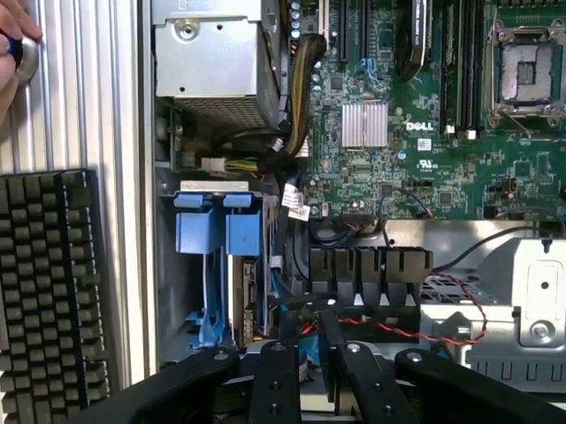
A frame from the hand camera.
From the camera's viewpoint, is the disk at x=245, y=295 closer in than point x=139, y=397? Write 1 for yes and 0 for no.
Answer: 0
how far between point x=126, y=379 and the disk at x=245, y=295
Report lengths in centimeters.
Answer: Roughly 27.9 centimeters.
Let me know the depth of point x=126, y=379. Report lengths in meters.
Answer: Its depth is about 0.410 meters.
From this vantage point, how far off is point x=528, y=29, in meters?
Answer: Roughly 0.332 meters from the viewpoint.
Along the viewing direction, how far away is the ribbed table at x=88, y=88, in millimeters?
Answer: About 388 millimeters.
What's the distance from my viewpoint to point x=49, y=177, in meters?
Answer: It's 0.360 meters away.
